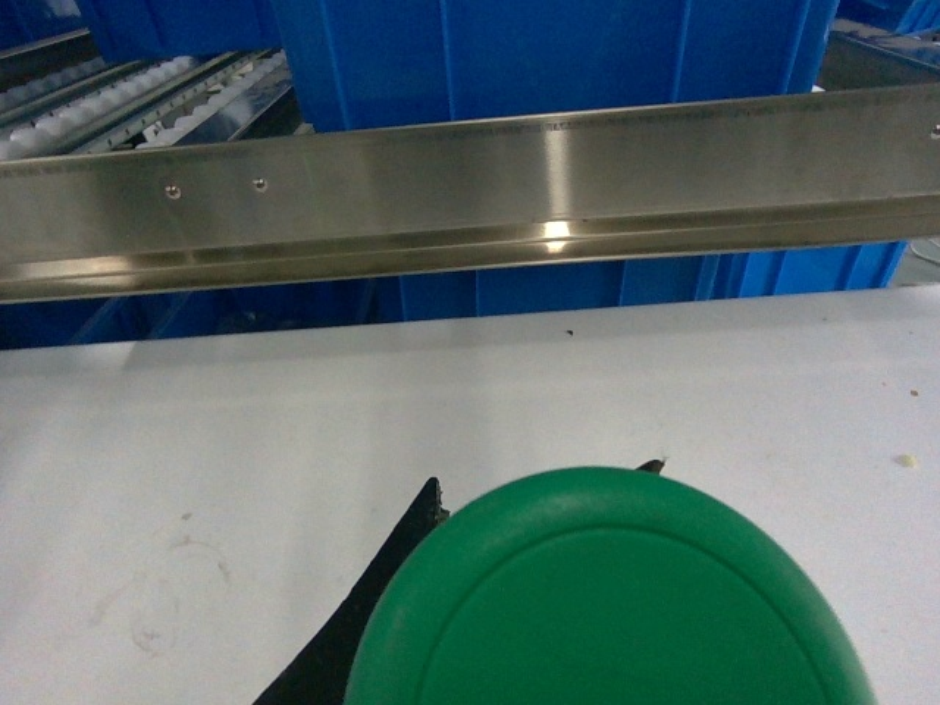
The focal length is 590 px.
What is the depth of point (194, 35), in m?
0.782
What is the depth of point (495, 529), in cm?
7.9
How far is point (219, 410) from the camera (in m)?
0.443
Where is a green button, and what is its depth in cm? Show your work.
Location: (616, 604)
Edges: (388, 586), (814, 586)
Span in the image = 814 - 388 = 426 px
Real span ≈ 5.6 cm
Distance from the camera = focal length * real span / span in the image = 590 * 5.6 / 426 = 7.8 cm
